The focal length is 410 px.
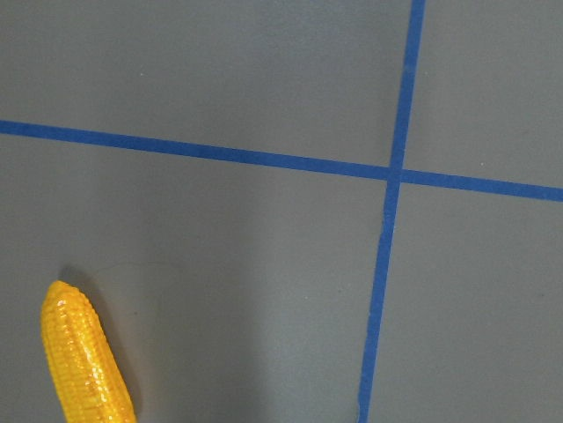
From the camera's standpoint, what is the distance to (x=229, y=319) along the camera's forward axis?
320 millimetres

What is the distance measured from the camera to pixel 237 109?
0.31 meters

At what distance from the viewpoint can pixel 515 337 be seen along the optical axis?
0.32 m

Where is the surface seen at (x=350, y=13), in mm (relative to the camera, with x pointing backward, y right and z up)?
(-299, 51, 145)

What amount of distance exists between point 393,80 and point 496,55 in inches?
3.07

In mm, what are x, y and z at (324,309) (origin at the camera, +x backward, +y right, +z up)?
(-318, 33, -78)

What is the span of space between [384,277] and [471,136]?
0.12 meters

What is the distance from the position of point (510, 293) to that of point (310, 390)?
175mm

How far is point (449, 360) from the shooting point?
1.050ft

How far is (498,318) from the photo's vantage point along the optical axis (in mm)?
317

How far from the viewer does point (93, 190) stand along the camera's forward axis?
1.030ft

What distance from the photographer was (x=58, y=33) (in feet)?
1.00

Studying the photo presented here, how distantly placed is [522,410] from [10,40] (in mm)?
492

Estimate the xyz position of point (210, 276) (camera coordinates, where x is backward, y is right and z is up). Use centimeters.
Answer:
(-31.8, -5.6, -5.2)

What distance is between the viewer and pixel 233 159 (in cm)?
31.0

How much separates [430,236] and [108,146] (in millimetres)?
257

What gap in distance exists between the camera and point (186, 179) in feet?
1.02

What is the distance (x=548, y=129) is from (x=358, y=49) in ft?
0.51
